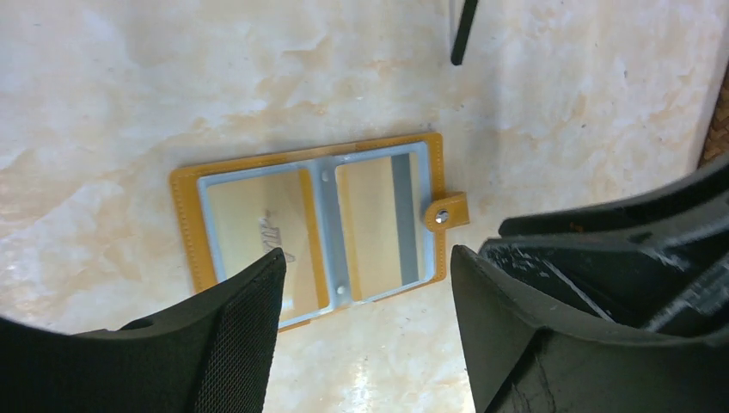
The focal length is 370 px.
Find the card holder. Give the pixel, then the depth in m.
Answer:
[320, 226], 0.213 m

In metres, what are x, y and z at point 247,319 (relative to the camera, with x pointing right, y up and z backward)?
(-0.033, -0.030, -0.100)

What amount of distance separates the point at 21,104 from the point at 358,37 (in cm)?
16.0

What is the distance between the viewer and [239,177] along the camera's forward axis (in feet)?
0.64

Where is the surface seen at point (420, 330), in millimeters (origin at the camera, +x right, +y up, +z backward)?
(37, -91, -272)

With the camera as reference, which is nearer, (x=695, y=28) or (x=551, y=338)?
(x=551, y=338)

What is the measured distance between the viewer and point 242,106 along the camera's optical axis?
0.19 m

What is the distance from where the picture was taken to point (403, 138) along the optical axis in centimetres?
23.1

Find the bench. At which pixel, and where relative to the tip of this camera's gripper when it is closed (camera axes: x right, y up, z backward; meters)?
(172,86), offset (-0.095, 0.077, -0.028)

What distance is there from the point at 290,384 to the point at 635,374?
8.92 inches

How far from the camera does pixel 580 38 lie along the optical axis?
10.83 inches

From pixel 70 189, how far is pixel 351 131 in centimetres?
14.1

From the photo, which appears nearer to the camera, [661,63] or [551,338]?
[551,338]

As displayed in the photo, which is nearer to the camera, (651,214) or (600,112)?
(651,214)

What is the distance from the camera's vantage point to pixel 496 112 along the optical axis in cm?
25.8

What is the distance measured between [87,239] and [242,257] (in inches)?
2.84

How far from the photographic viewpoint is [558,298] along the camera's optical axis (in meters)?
0.19

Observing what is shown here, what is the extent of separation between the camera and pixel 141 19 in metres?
0.17

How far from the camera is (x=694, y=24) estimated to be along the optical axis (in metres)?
0.33
